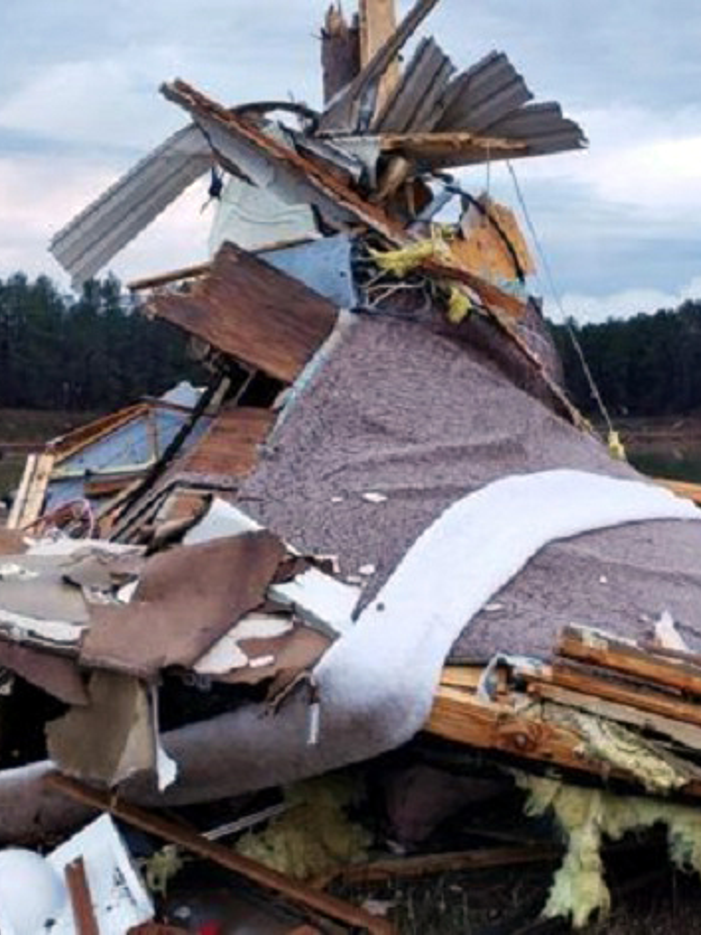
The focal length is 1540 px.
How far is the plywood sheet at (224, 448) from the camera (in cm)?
586.1
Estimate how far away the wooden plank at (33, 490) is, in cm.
729.3
